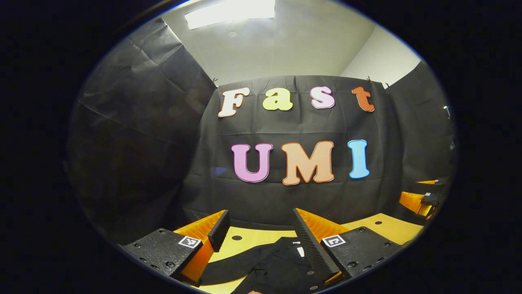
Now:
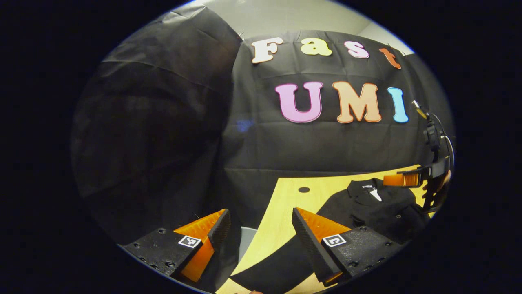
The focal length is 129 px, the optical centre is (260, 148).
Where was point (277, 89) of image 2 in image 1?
[233, 148]
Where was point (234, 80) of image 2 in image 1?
[200, 132]
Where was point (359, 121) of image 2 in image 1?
[306, 183]
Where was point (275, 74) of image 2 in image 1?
[234, 132]
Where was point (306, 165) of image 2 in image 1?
[252, 218]
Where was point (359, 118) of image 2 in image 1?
[306, 180]
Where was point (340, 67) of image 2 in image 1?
[297, 124]
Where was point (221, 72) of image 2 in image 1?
[185, 127]
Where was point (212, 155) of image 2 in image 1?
[169, 198]
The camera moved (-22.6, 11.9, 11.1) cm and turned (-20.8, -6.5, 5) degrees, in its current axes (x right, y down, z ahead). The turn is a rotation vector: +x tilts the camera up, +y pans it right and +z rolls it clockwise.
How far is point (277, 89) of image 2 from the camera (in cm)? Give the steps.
Same point in image 1: (233, 148)
Lens distortion: too large to triangulate
Depth: about 78.1 cm
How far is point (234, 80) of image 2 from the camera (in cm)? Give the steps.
Same point in image 1: (200, 132)
Lens distortion: too large to triangulate
Depth: about 83.8 cm
